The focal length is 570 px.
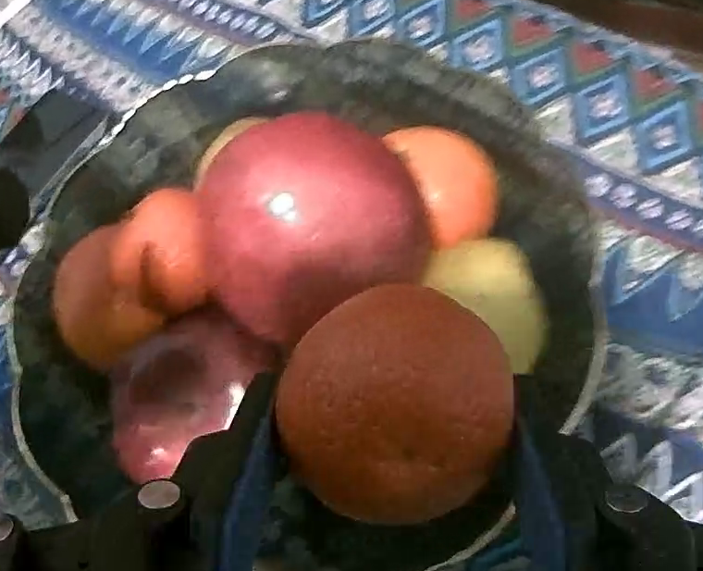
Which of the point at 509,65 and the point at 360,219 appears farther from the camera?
the point at 509,65

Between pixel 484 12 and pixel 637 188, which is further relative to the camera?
pixel 484 12

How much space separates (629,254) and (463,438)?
0.170 metres

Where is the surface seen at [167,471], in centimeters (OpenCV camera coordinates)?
(-6.1, 6.1, 17.4)

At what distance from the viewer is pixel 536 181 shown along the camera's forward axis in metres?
0.208

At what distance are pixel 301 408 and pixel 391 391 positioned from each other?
0.059ft

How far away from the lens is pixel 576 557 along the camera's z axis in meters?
0.067

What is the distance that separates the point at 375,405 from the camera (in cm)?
9.4

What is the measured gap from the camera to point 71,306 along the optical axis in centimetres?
21.4

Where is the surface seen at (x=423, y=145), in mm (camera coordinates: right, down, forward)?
(27, -53, 213)

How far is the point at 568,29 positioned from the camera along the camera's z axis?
0.267 meters

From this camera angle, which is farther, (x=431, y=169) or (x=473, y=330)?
(x=431, y=169)

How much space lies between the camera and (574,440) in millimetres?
90

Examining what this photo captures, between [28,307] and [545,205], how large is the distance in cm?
22.3

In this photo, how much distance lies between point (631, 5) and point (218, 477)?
690 millimetres

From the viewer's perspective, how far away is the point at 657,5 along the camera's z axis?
60.5cm

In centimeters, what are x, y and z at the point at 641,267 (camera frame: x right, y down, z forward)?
(12.3, -0.6, 22.0)

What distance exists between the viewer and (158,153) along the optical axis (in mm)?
277

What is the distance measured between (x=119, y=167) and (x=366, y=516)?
0.227 meters

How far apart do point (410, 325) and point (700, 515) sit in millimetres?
148

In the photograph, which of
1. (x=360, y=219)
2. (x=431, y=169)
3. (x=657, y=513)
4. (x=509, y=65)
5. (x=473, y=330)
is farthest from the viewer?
(x=509, y=65)

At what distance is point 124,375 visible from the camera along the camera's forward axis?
195mm

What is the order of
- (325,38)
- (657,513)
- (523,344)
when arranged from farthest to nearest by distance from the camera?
1. (325,38)
2. (523,344)
3. (657,513)
